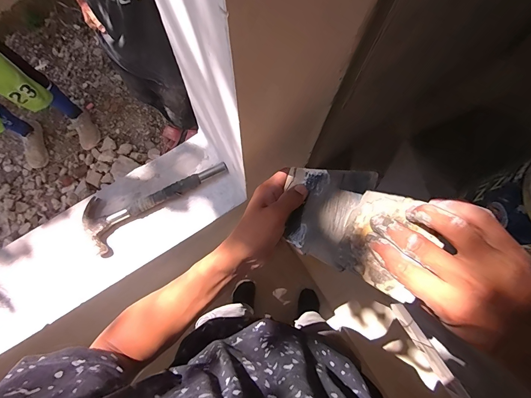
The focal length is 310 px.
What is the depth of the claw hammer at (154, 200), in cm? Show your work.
Edges: (98, 253), (224, 162)
True span across the view ≈ 29.9 cm
Span in the image = sqrt((224 - 98)^2 + (253 - 162)^2) = 155 px
Depth = focal length * true span / span in the image = 310 * 29.9 / 155 = 59.8 cm
